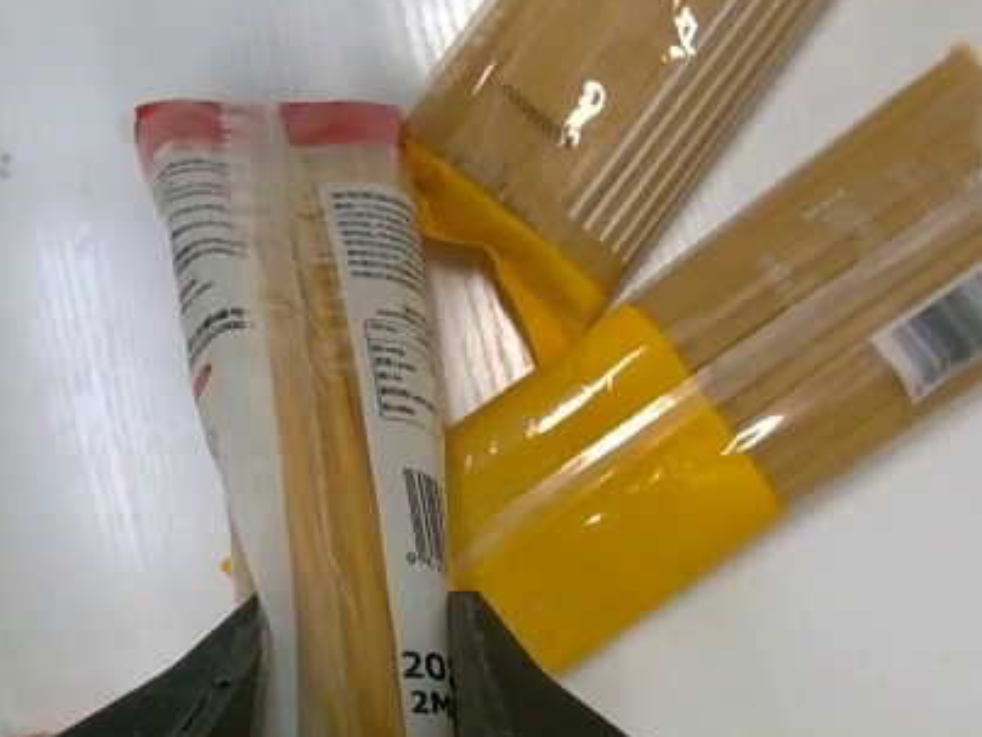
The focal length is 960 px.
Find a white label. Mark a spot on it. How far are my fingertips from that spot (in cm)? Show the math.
Where the fingertips would meet: pixel (370, 610), depth ≈ 14.9 cm
White label: pixel (973, 322), depth ≈ 26.6 cm
Forward = object depth - fingertip depth = 26.6 - 14.9 = 11.7 cm
Right of the fingertips ≈ 16.5 cm
Down from the fingertips ≈ -6.5 cm
Straight-line distance = sqrt(forward^2 + right^2 + down^2) = sqrt(11.7^2 + 16.5^2 + (-6.5)^2) = 21.2 cm
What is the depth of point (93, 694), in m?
0.322
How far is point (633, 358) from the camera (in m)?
0.274
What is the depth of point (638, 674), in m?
0.300
